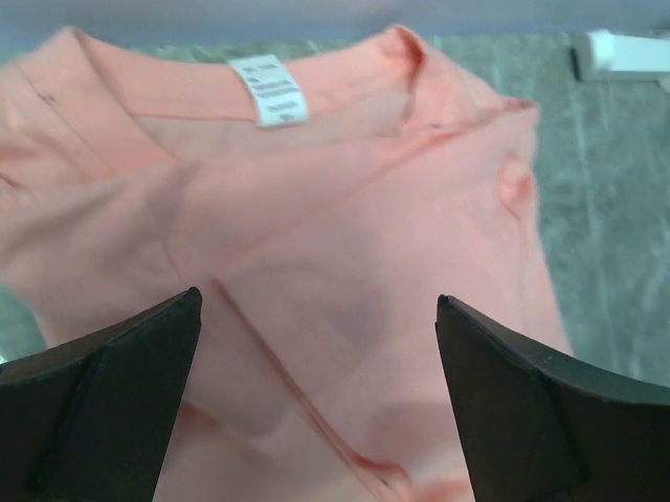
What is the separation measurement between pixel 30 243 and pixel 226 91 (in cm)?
9.7

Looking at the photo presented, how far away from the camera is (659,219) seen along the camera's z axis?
1.201ft

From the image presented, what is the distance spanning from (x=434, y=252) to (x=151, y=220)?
0.454 ft

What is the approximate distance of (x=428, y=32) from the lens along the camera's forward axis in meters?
0.247

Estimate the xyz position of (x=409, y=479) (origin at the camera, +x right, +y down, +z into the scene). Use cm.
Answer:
(3.6, 10.5, 18.9)

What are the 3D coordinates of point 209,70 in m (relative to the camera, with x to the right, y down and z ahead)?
(-0.054, -0.080, 0.177)

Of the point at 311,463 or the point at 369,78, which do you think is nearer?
the point at 311,463

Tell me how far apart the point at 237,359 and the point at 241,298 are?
0.93 inches

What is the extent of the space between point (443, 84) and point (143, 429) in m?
0.223

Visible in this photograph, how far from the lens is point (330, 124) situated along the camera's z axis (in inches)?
8.05

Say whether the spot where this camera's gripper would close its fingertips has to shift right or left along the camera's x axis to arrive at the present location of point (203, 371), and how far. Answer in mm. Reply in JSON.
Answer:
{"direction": "left", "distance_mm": 42}

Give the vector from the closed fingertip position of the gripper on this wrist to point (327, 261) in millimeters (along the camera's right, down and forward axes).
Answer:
(3, -14, 34)

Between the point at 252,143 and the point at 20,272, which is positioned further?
the point at 252,143

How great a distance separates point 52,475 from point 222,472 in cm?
9.3

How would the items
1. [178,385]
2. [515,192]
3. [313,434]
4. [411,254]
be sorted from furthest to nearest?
[515,192], [411,254], [313,434], [178,385]

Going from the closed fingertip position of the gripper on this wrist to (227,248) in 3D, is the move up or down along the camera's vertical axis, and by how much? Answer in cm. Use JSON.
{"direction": "up", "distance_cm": 2.0}

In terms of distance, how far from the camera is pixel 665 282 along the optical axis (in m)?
0.358

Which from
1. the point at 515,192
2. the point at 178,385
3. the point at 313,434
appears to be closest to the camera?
the point at 178,385

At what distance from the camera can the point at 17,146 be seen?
140mm

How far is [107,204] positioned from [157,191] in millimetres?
17

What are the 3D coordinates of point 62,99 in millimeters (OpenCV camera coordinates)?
(-99, -56, 148)

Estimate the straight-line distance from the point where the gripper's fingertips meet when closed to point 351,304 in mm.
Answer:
41

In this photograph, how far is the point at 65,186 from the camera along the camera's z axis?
0.478 feet

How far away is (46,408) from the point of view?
7.1cm

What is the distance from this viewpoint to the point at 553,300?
10.75 inches

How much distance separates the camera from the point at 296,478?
0.168 meters

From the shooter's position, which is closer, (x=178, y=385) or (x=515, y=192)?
(x=178, y=385)
